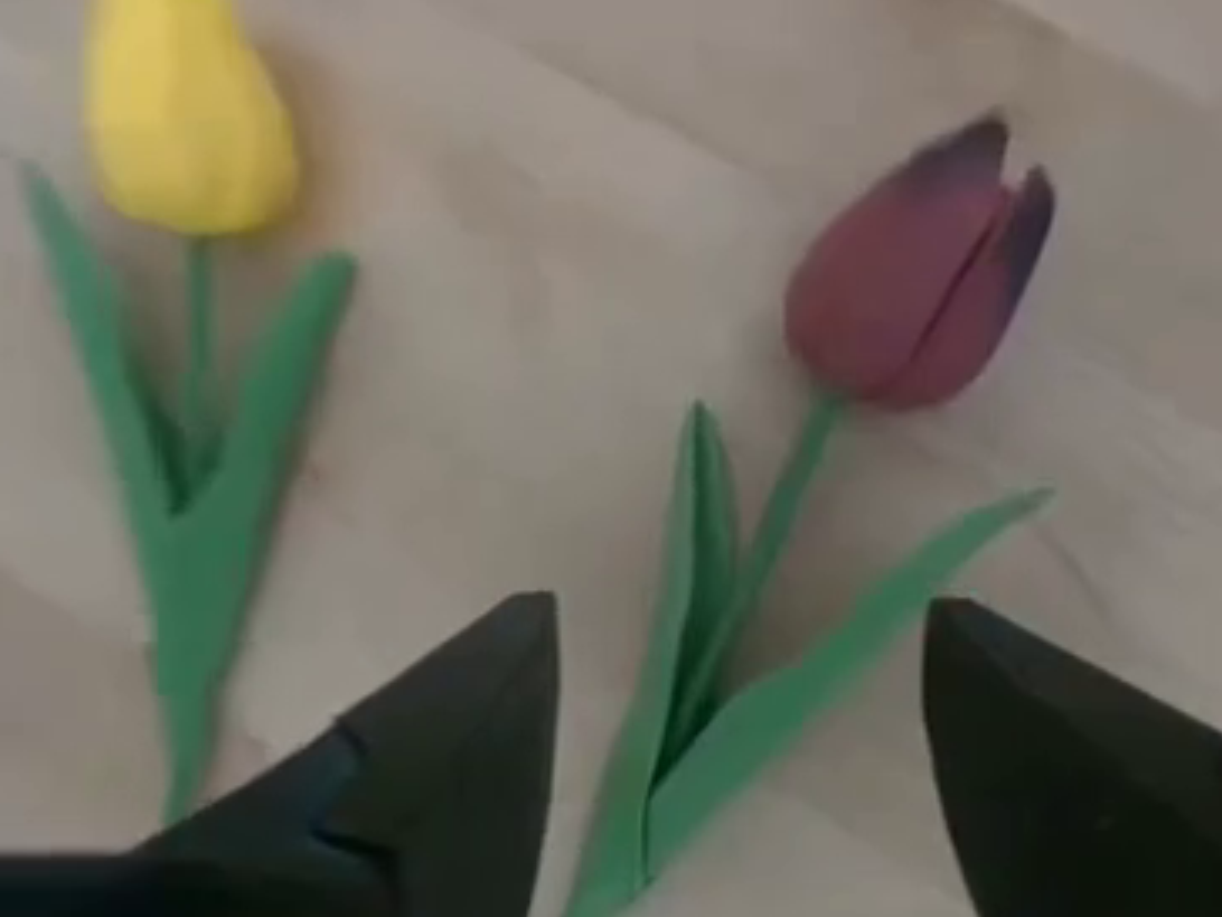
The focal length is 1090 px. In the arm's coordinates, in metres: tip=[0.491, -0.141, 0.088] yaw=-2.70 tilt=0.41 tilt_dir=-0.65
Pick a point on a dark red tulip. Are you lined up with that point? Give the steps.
Dark red tulip: at (918, 260)
Spot straight below the gripper: (801, 548)
Gap right in the image ≈ 0.019 m
Gap up in the image ≈ 0.046 m
Image right, in the arm's axes = (cos(yaw), sin(yaw)) = (cos(-2.70), sin(-2.70)) = (-0.904, -0.427)
Image up, in the arm's axes = (-sin(yaw), cos(yaw)) = (0.427, -0.904)
Move = gap right × image right + gap up × image up = 0.019 × (-0.904, -0.427) + 0.046 × (0.427, -0.904) = (0.002, -0.050) m
Target = tip + move = (0.491, -0.141) + (0.002, -0.050) = (0.493, -0.191) m
Length of the move = √(0.002² + (-0.050)²) = 0.050 m
Lined up (within 0.02 m)? 0.050 ≥ 0.02, so no
